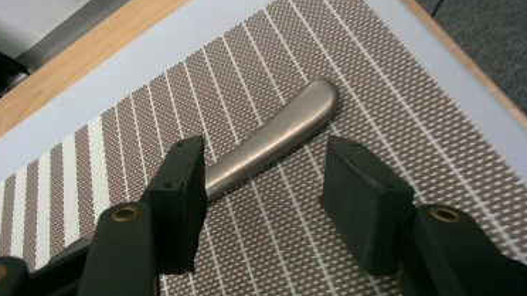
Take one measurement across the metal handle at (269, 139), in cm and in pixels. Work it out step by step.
Actual span: about 1.5 cm
Opposite edges: (260, 128), (282, 155)
Span in the image = sqrt((282 - 260)^2 + (155 - 128)^2) = 35 px
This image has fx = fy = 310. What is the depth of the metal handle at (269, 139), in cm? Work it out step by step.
Distance from the camera = focal length * actual span / span in the image = 310 * 1.5 / 35 = 13.3 cm
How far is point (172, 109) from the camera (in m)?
0.163
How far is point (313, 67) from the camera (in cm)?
13.5
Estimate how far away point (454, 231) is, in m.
0.060
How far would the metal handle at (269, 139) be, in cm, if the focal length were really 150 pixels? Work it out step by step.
Distance from the camera = focal length * actual span / span in the image = 150 * 1.5 / 35 = 6.4 cm
